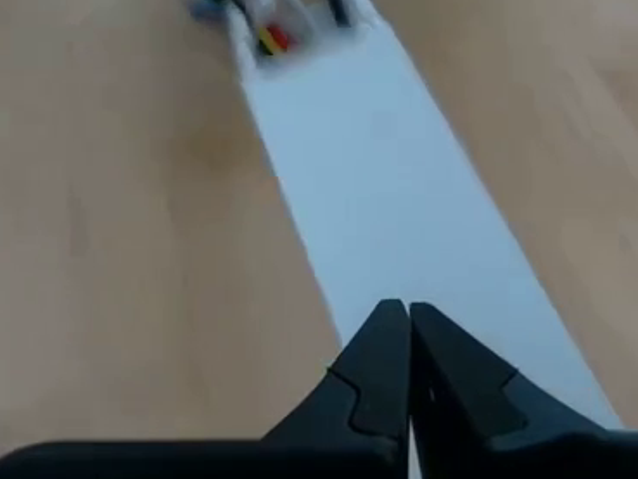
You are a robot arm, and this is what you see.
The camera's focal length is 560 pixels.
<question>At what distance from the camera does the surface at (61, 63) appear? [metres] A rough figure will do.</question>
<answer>0.33 metres.</answer>
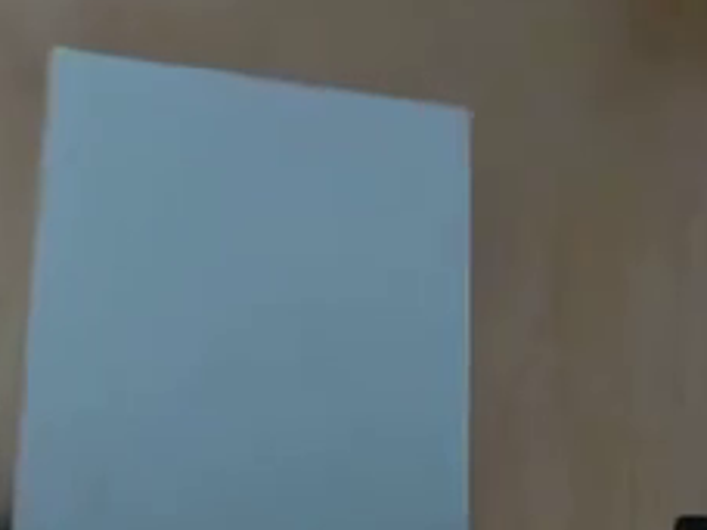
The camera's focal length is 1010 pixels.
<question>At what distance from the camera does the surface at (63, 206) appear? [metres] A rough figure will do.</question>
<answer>0.11 metres.</answer>
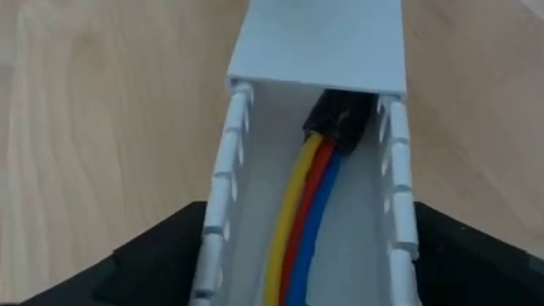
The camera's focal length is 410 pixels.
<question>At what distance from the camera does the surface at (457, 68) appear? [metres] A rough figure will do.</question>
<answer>0.19 metres.</answer>
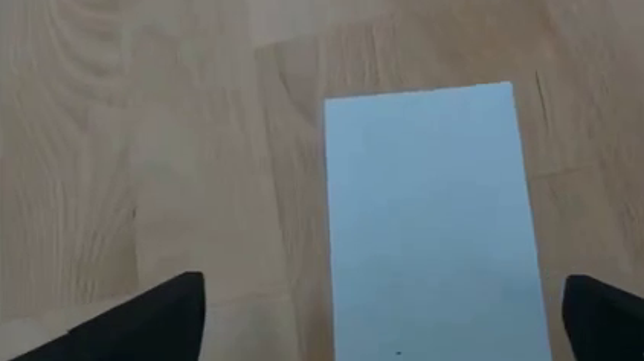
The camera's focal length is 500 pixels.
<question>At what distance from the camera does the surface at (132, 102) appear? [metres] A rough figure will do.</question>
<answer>0.17 metres.</answer>
